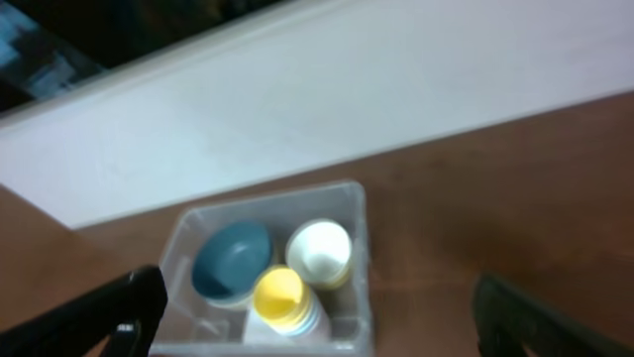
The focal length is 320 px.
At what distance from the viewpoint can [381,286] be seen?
0.564 meters

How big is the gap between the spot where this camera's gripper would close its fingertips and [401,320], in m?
0.484

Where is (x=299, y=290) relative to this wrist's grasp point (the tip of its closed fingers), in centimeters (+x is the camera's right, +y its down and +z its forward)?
(-2.1, 12.8, 36.8)

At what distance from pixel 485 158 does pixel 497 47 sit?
0.216 m

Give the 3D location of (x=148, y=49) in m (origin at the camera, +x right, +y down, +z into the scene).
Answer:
(-0.348, -0.268, 0.668)

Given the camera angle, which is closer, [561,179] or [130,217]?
[561,179]

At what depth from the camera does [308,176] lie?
2.695 ft

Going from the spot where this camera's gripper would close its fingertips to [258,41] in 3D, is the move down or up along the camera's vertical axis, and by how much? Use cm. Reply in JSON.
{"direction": "up", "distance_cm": 28.3}

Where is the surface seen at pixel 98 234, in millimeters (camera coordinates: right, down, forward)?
(-667, 177, 986)

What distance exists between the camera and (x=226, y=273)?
636mm

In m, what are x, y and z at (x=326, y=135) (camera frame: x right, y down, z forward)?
(0.028, -0.096, 0.738)

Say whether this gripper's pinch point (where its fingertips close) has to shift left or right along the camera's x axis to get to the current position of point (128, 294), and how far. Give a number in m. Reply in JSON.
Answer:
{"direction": "left", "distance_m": 0.048}

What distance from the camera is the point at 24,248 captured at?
969 millimetres

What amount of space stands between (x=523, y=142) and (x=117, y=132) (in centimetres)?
90.1

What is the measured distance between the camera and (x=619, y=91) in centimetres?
64.4

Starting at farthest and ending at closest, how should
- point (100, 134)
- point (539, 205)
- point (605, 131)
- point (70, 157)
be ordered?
point (70, 157), point (100, 134), point (605, 131), point (539, 205)

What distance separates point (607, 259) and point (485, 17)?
0.425m

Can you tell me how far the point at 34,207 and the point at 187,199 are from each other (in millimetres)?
508

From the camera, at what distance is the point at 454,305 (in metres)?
0.501

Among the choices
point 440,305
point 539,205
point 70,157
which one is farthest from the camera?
point 70,157

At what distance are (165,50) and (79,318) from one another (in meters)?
0.702

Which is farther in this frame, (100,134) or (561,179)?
(100,134)

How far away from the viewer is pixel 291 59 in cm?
60.8

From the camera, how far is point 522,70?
2.020ft

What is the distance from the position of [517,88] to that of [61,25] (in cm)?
92.9

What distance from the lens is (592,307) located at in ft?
1.435

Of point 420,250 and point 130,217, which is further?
point 130,217
